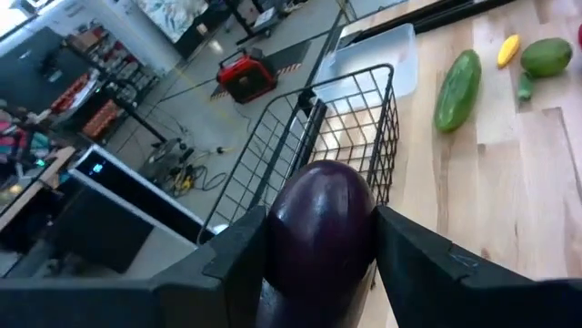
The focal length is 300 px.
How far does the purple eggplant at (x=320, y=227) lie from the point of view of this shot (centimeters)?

9

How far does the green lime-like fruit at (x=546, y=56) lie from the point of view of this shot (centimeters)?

37

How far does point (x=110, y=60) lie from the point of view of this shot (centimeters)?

472

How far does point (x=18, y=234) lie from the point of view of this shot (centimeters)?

273

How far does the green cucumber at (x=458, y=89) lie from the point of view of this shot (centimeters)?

41

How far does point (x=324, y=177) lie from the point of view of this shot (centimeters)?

10

